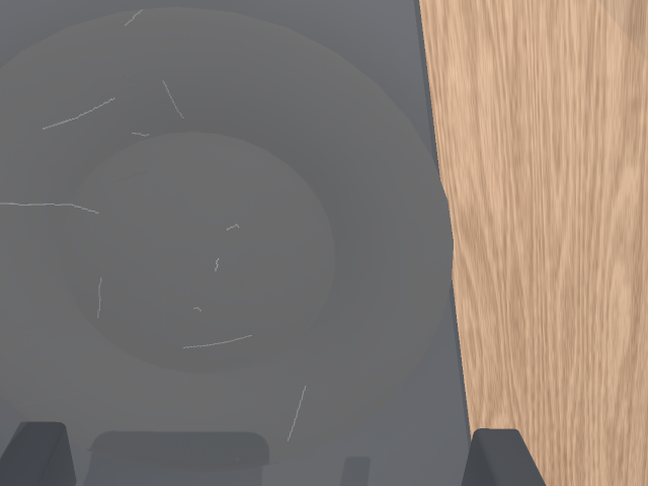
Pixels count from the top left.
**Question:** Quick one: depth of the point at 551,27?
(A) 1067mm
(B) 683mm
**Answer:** (A) 1067mm

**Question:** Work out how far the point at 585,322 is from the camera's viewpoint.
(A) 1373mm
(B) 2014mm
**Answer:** (A) 1373mm

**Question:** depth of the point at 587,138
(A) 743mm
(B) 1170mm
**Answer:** (B) 1170mm

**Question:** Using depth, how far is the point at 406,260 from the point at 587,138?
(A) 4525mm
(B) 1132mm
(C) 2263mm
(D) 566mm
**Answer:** (B) 1132mm

